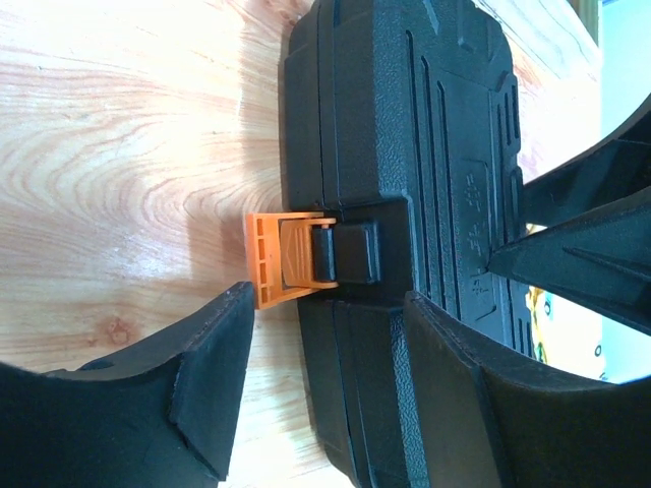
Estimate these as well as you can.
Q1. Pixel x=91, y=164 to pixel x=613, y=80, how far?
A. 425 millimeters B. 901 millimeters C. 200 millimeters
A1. B. 901 millimeters

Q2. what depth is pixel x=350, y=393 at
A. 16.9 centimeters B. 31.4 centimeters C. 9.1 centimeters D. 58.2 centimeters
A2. A. 16.9 centimeters

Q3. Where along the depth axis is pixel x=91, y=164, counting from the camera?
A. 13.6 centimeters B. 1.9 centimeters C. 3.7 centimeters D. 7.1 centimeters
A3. A. 13.6 centimeters

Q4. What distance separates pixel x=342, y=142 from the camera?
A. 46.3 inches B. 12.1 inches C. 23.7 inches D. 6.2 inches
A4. D. 6.2 inches

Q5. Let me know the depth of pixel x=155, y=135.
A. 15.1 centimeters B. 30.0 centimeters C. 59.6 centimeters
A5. A. 15.1 centimeters

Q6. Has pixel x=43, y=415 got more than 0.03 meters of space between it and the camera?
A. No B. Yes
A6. B. Yes

